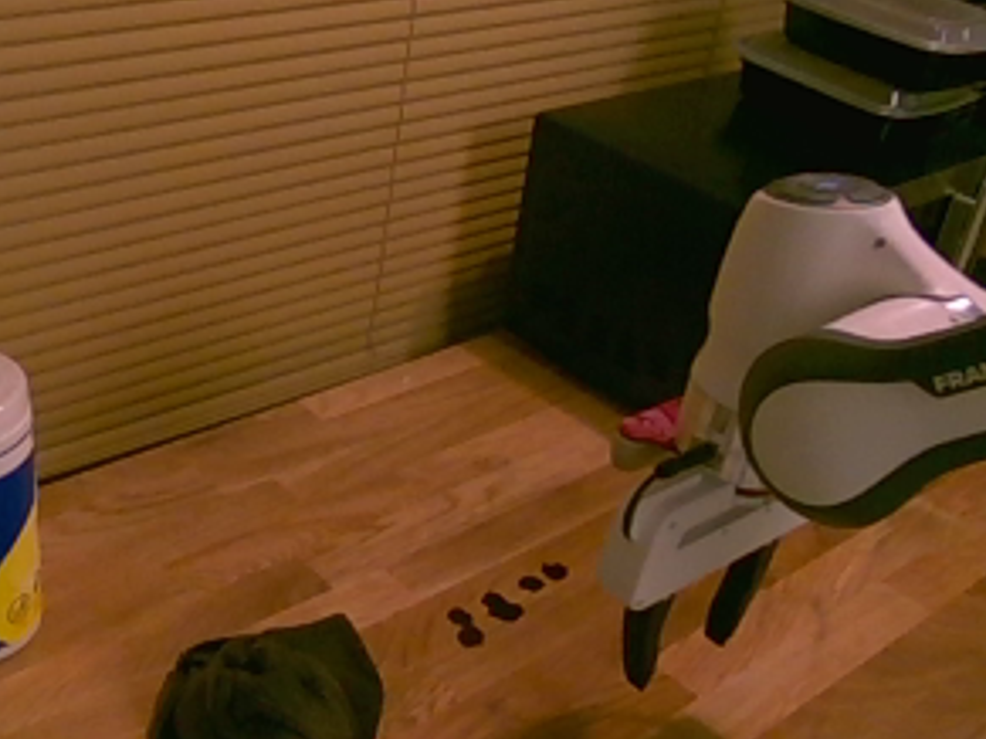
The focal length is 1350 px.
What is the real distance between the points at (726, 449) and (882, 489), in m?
0.157
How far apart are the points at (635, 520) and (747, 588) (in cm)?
17.6
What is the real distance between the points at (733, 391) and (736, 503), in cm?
8.7
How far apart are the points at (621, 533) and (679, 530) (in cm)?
3.3
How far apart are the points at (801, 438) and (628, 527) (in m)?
0.156
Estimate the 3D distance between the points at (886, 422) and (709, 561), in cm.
23.0
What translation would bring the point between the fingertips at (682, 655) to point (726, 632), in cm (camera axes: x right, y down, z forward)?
3.5, -1.4, 1.4
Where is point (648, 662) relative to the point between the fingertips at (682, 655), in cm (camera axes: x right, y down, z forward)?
-3.5, -0.3, -4.8
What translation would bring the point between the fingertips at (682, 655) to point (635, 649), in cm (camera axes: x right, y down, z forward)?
-4.2, -1.1, -4.1
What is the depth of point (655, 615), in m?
0.852
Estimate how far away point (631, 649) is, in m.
0.891
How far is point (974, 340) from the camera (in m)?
0.595
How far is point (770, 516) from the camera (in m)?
0.861
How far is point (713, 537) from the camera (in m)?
0.826
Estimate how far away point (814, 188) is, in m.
0.735
